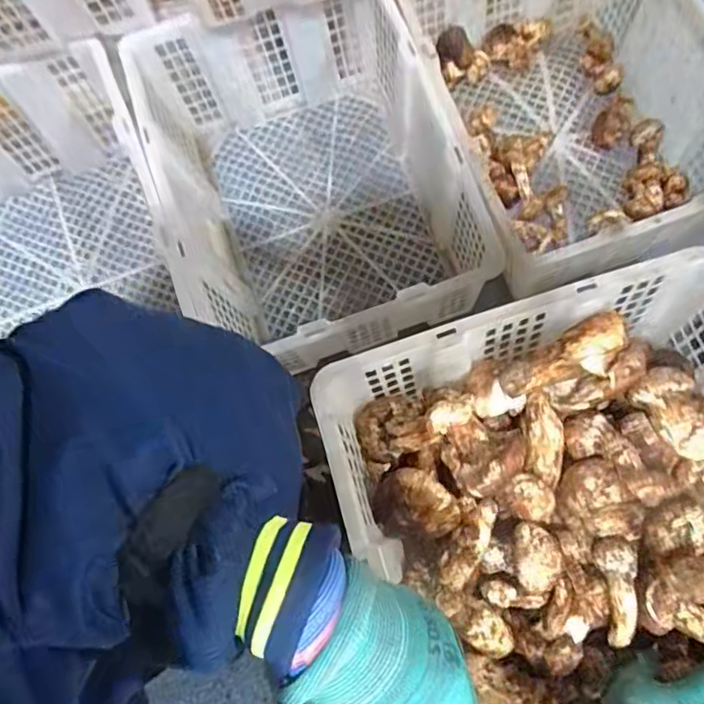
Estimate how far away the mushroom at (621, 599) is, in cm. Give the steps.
Opposite edges: (616, 537), (615, 649)
True size ~ 9.4 cm
Size in pixels = sqrt((616 - 615)**2 + (649 - 537)**2) = 112 px
Focal length ~ 570 px
Depth = focal length * true size / size in pixels = 570 * 9.4 / 112 = 47.8 cm
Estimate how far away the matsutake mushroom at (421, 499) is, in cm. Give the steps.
Opposite edges: (371, 504), (459, 504)
True size ~ 7.1 cm
Size in pixels = 459 - 371 = 88 px
Depth = focal length * true size / size in pixels = 570 * 7.1 / 88 = 46.0 cm
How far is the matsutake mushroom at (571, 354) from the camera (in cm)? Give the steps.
Opposite edges: (504, 393), (625, 324)
True size ~ 11.6 cm
Size in pixels = sqrt((625 - 504)**2 + (393 - 324)**2) = 139 px
Depth = focal length * true size / size in pixels = 570 * 11.6 / 139 = 47.6 cm
